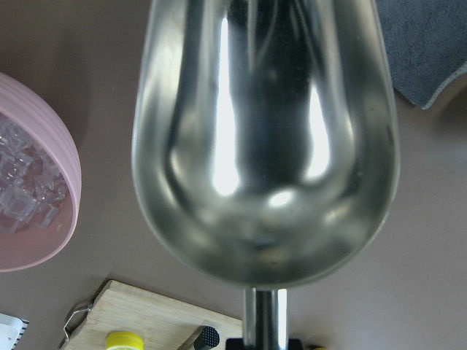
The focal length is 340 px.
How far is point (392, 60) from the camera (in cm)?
30.7
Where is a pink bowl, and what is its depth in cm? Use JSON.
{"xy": [26, 248], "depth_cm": 32.5}
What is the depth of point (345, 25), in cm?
15.5
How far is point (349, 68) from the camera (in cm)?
15.4
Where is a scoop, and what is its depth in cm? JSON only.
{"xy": [266, 149], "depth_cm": 14.2}
